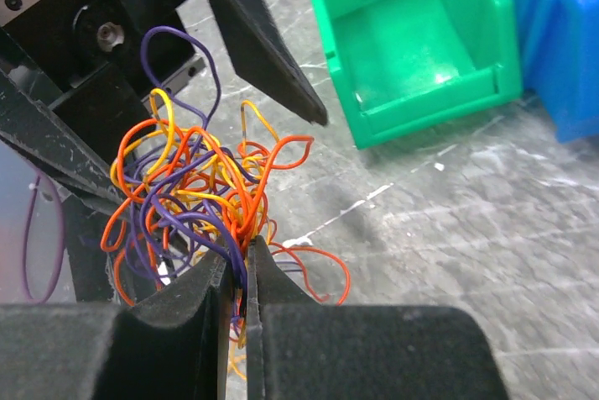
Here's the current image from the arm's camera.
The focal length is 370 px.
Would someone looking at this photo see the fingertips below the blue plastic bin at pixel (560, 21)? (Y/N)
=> Y
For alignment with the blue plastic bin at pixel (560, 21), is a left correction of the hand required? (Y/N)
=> N
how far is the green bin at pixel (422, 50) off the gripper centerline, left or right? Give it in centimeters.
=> Right: 15.7 centimeters
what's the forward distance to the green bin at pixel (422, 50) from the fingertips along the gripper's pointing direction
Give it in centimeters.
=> Roughly 23.2 centimeters
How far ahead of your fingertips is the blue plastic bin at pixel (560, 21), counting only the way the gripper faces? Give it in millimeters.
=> Roughly 124 millimeters
